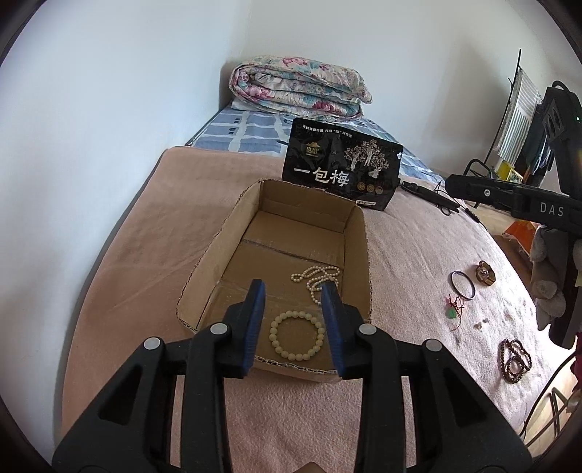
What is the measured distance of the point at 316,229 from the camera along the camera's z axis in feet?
1.207

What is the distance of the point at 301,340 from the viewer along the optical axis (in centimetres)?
22.2

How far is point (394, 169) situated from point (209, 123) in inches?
28.57

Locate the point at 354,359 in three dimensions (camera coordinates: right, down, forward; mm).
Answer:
(21, 44, 65)

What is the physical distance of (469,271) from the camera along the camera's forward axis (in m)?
0.364

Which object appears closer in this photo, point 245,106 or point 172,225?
point 172,225

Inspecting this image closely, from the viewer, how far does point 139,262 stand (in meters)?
0.254

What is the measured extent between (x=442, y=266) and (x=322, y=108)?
3.225ft

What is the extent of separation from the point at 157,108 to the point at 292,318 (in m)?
0.492

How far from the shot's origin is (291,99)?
0.988 meters

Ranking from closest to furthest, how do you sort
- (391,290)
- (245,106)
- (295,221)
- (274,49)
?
(391,290)
(295,221)
(245,106)
(274,49)

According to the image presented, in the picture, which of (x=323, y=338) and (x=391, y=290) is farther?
(x=391, y=290)

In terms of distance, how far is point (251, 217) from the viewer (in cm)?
34.8

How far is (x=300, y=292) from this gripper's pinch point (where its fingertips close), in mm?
150

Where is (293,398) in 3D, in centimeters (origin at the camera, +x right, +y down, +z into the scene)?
(0.2, 16.9, 17.8)

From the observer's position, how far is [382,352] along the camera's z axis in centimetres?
6.4

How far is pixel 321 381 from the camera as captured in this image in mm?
184

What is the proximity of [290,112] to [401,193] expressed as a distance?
2.468 ft

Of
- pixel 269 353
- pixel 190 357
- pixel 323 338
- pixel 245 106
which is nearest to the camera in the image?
pixel 190 357

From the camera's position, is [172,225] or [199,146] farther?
[199,146]

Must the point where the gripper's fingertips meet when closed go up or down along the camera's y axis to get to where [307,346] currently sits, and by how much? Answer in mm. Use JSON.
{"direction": "down", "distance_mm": 90}

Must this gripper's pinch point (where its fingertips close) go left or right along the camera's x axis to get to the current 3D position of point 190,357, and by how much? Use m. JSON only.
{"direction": "left", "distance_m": 0.034}

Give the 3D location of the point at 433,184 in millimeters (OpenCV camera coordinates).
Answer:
(496, -158, 663)

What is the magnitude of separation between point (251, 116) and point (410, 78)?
4.416ft

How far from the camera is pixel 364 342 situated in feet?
0.231

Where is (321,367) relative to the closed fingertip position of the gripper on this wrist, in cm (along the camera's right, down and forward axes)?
(3.1, 11.0, 7.2)

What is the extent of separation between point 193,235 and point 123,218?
151mm
